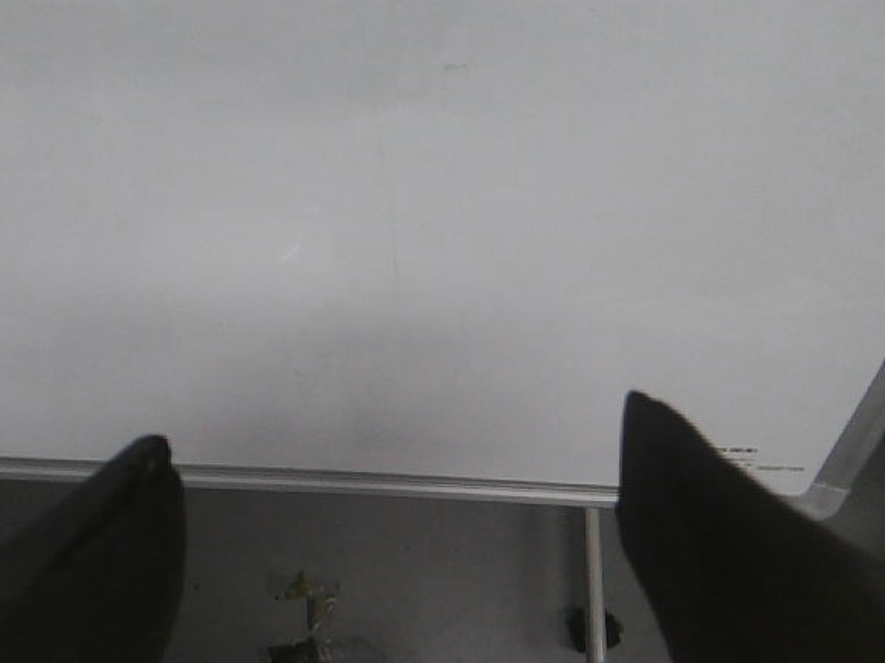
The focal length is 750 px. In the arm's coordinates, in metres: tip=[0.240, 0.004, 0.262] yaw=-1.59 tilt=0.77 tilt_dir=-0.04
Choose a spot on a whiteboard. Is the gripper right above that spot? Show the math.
Whiteboard: pixel (326, 208)
Spot straight below the gripper: (399, 598)
Error right in the image: about -0.030 m
Error up in the image: about 0.142 m
Image right, in the arm's axes = (cos(yaw), sin(yaw)) = (cos(-1.59), sin(-1.59)) = (-0.019, -1.000)
Image up, in the arm's axes = (-sin(yaw), cos(yaw)) = (1.000, -0.019)
Move = error right * image right + error up * image up = -0.030 * (-0.019, -1.000) + 0.142 * (1.000, -0.019) = (0.143, 0.027) m
Goal = tip + move = (0.240, 0.004) + (0.143, 0.027) = (0.383, 0.031) m
Distance to move = sqrt(0.143^2 + 0.027^2) = 0.146 m
Lined up (within 0.02 m)? 0.146 >= 0.02, so no
